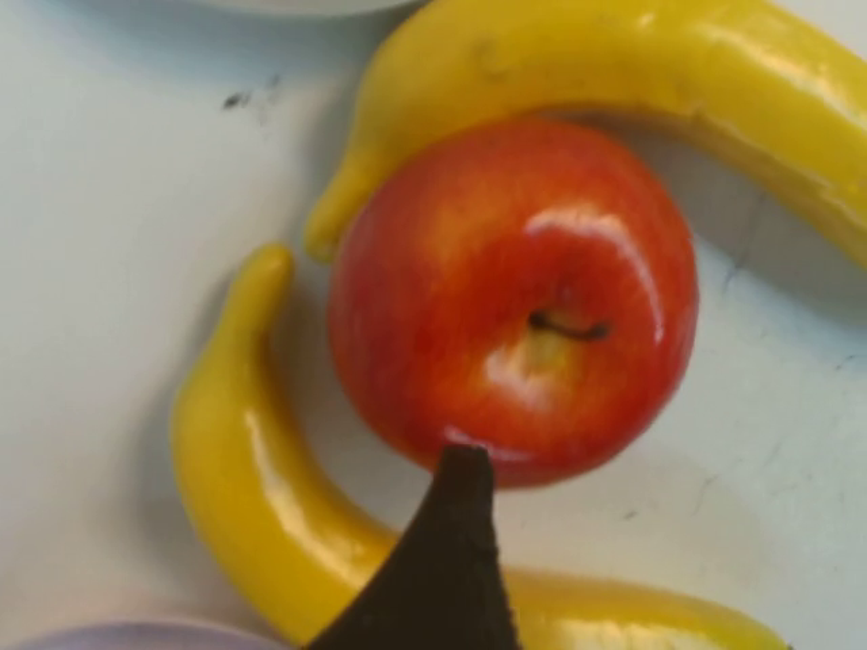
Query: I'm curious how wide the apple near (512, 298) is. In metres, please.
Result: 0.075 m.
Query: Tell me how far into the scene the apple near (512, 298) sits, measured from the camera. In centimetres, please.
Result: 15.1 cm.
